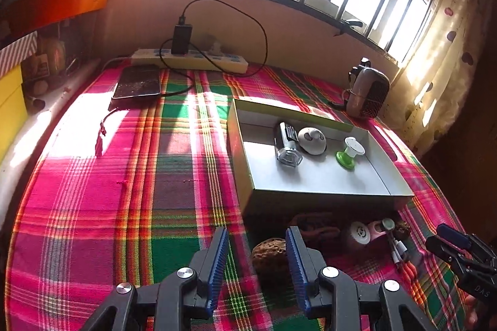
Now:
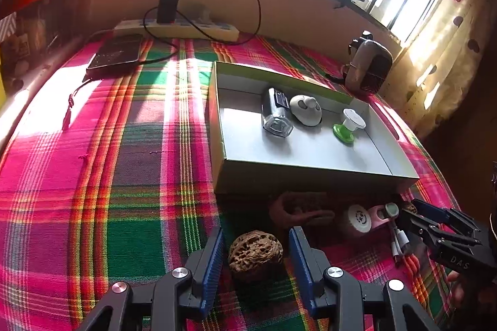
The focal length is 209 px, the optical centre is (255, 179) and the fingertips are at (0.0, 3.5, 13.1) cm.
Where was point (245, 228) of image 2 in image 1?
[264, 239]
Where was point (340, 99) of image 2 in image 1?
[341, 128]
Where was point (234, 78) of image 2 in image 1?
[251, 114]
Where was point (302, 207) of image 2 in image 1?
[313, 225]
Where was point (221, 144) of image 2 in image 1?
[249, 176]
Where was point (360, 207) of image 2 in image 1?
[360, 223]
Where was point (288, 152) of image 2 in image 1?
[298, 179]
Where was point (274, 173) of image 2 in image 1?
[291, 199]
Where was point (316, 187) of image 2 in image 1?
[324, 209]
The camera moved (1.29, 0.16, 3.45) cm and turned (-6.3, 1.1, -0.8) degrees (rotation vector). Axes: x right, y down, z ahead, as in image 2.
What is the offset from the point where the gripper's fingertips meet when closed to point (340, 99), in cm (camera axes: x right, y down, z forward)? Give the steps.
In image 1: (341, 128)
Lens distortion: too large to triangulate
Depth by eye ≈ 26.7 cm
Right of the camera ≈ 12.1 cm
Down from the camera ≈ -11.5 cm
From the fingertips = (right, down, depth) - fingertips = (12.1, -11.5, 26.7) - (0.0, 3.5, 13.1) = (12.1, -15.0, 13.6) cm
Between the fingers? no
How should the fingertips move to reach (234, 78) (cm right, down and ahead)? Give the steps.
In image 1: (251, 114)
Lens distortion: small
Corrected for the turn = (251, 114) rotated by (6.3, -1.1, 0.8) degrees = (248, 88)
Shift in x = 248 - 234 = 14 px
Pixels from centre = 248 - 255 = -7 px
Depth = (focal length · move right - pixels from centre · move ahead) / shift = (209 · 1.29 - (-7) · 3.45) / 14 = (269.61 - (-24.15)) / 14 = 293.76 / 14 = 21.0 cm
Right of the camera ≈ -2.3 cm
Down from the camera ≈ -11.2 cm
From the fingertips = (right, down, depth) - fingertips = (-2.3, -11.2, 21.0) - (0.0, 3.5, 13.1) = (-2.3, -14.7, 7.9) cm
Between the fingers? no
